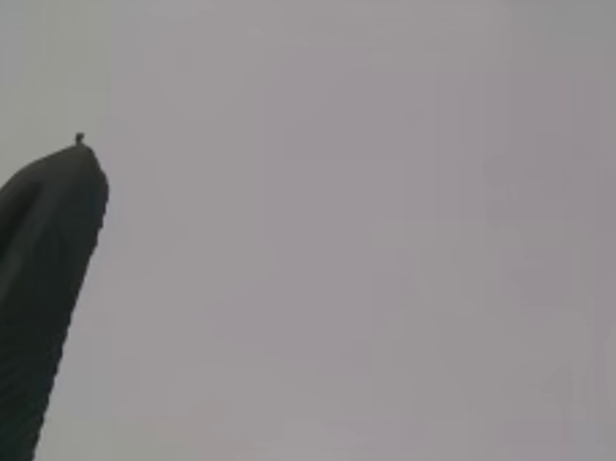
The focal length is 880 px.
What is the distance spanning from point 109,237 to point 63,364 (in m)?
0.06

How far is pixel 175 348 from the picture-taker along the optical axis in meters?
0.28

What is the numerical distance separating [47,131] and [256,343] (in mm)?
139

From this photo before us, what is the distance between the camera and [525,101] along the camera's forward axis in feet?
1.21

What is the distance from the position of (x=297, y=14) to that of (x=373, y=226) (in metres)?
0.14

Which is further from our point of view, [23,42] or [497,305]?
[23,42]

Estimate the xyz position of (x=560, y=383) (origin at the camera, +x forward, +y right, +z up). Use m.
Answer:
(0.268, 0.078, -0.047)

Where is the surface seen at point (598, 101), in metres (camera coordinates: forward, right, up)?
(0.366, 0.124, 0.055)

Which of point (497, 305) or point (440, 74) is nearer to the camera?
point (497, 305)

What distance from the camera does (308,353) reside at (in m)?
0.28

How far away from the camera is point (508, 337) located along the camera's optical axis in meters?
0.28

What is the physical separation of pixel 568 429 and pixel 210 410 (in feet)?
0.35

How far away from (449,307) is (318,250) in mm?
50

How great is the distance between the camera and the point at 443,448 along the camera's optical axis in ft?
0.83

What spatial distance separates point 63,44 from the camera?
0.40 meters

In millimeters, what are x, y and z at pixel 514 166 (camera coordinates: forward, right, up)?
(339, 81, 25)

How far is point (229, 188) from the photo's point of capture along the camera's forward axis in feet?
1.09

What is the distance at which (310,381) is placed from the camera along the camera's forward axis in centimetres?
27.2

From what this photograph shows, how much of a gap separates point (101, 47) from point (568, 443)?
0.27 m

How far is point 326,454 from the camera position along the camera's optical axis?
9.98 inches
